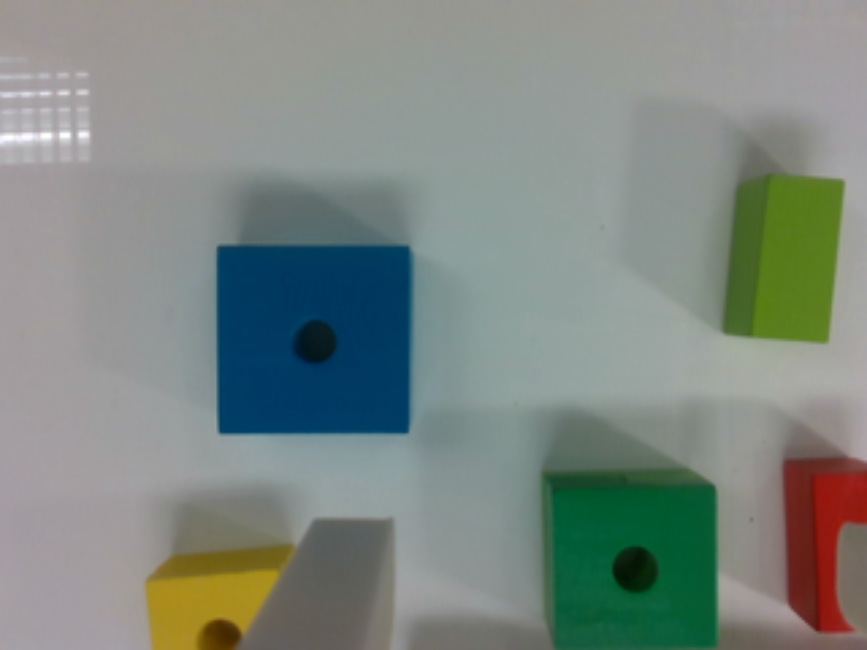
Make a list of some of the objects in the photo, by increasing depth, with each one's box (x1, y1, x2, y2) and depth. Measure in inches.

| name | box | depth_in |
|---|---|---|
| green block | [723, 176, 845, 341] | 11.9 |
| yellow block | [146, 544, 293, 650] | 12.1 |
| red block | [783, 458, 867, 631] | 12.1 |
| blue block | [217, 246, 412, 433] | 12.7 |
| green block | [542, 469, 718, 650] | 12.8 |

